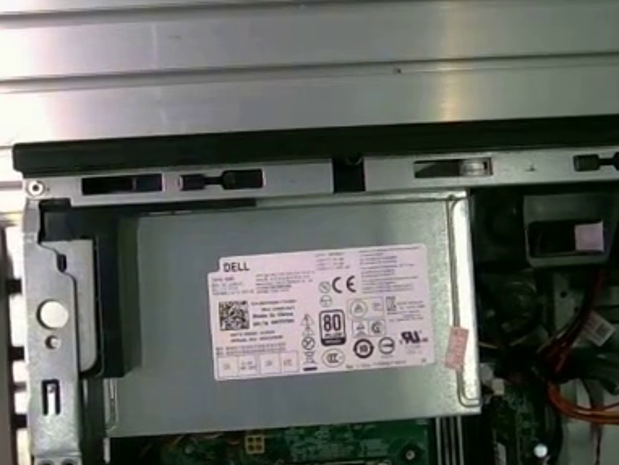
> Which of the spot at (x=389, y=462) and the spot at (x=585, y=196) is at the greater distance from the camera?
spot at (x=389, y=462)
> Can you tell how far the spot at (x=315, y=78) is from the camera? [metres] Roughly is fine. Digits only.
0.39
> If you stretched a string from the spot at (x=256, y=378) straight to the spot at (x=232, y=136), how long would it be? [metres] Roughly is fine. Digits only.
0.08
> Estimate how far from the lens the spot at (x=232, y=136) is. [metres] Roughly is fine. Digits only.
0.21
